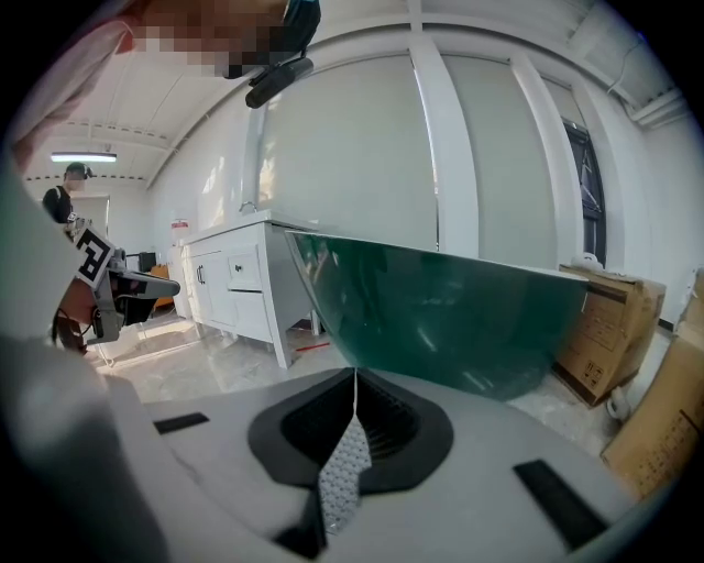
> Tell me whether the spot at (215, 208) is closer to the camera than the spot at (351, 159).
no
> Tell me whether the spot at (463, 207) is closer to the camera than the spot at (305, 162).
yes
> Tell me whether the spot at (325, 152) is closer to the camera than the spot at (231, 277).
no
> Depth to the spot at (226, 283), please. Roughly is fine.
0.80 m
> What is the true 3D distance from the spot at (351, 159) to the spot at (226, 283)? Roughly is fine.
1.20 m
